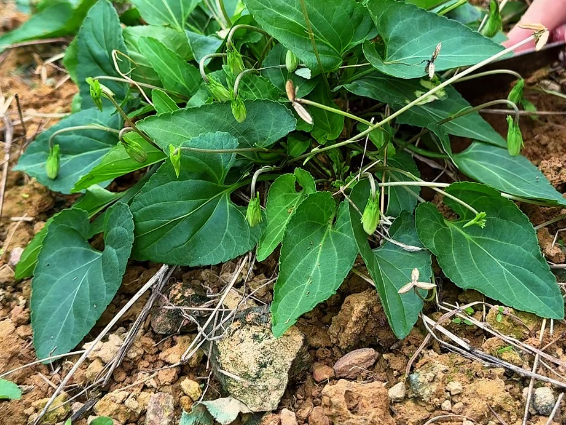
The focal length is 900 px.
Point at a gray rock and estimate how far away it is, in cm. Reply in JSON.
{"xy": [256, 359], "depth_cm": 33.0}
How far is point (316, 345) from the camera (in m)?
0.343
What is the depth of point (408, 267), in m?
0.341
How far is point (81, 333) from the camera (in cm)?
34.4
